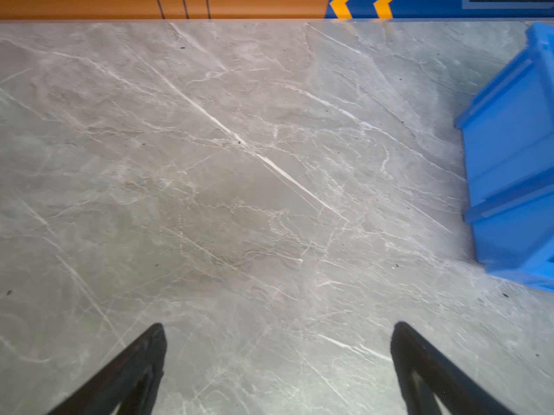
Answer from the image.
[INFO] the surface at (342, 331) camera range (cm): 22.4
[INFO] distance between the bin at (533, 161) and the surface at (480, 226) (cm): 7.7
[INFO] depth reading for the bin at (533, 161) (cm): 20.9
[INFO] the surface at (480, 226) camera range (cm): 25.7
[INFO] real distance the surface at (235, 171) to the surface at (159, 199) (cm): 8.7
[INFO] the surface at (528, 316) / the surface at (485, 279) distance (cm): 5.1
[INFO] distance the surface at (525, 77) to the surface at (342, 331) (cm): 30.9
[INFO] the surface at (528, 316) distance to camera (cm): 24.3
